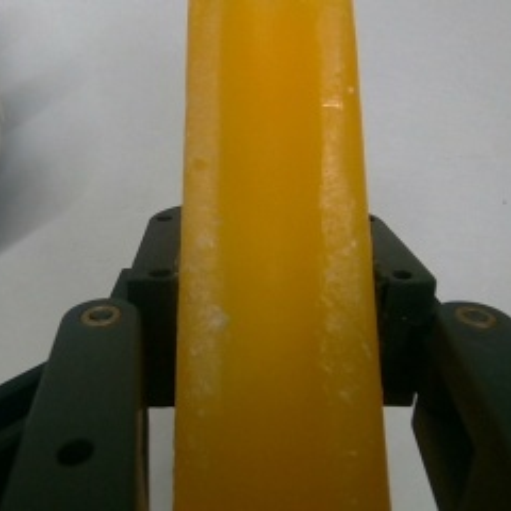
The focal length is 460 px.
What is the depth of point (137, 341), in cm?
7.1
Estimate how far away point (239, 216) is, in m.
0.077
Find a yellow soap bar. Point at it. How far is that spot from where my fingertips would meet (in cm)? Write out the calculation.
Where the fingertips would meet: at (252, 235), depth: about 10.8 cm
Yellow soap bar: at (279, 435), depth: about 6.9 cm
Ahead = object depth - fingertip depth = 6.9 - 10.8 = -3.9 cm
Right of the fingertips: about 0.2 cm
Down from the fingertips: about 3.1 cm
Total distance = sqrt(ahead^2 + right^2 + down^2) = sqrt((-3.9)^2 + 0.2^2 + 3.1^2) = 5.0 cm
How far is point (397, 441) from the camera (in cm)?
18.5
